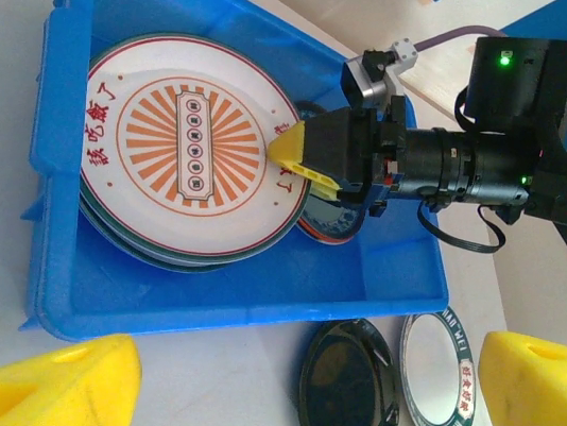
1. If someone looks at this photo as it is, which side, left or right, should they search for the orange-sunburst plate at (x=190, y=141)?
left
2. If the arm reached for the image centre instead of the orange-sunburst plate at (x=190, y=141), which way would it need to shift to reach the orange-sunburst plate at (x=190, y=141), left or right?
left
